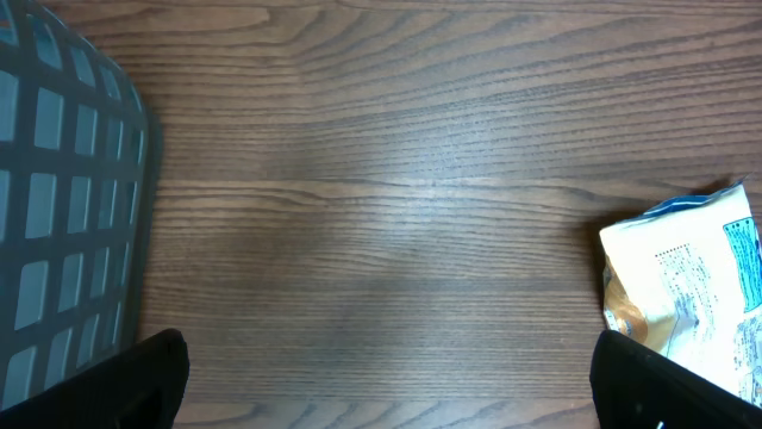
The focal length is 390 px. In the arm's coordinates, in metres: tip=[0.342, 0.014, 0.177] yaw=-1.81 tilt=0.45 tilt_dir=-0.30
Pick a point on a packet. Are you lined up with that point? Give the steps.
Packet: pixel (684, 262)
Where the gripper would land: (372, 261)
Offset right in the picture ≈ 0.217 m
Offset up in the picture ≈ 0.004 m
Picture right, in the arm's axes = (cos(yaw), sin(yaw)) = (cos(-1.81), sin(-1.81)) = (-0.237, -0.972)
Picture up, in the arm's axes = (-sin(yaw), cos(yaw)) = (0.972, -0.237)
Move = offset right × picture right + offset up × picture up = 0.217 × (-0.237, -0.972) + 0.004 × (0.972, -0.237) = (-0.048, -0.212) m
Goal = tip + move = (0.342, 0.014) + (-0.048, -0.212) = (0.294, -0.198) m
Distance to move = √((-0.048)² + (-0.212)²) = 0.217 m
Lined up (within 0.02 m)? 0.217 ≥ 0.02, so no
